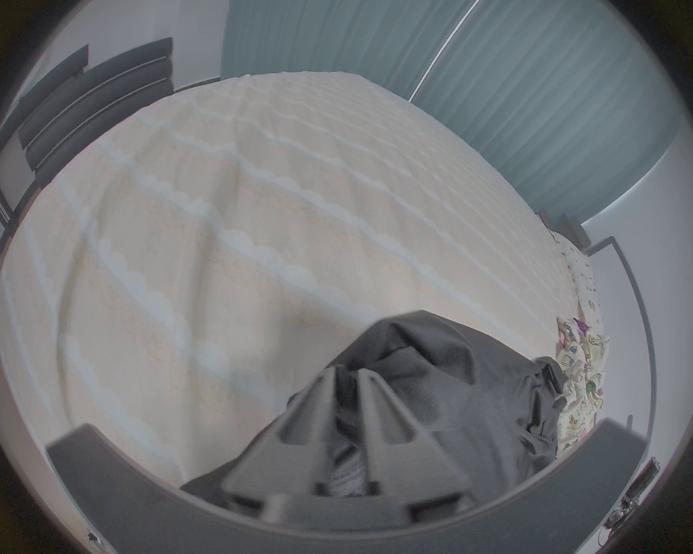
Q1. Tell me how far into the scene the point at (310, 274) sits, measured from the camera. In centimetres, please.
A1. 13.7

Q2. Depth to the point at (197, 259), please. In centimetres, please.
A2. 10.9

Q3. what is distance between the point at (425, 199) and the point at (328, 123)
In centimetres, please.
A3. 19.9

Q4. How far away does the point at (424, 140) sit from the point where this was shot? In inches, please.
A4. 15.5

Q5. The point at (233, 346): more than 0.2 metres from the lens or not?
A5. No.

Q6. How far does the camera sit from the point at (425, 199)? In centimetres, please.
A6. 24.5

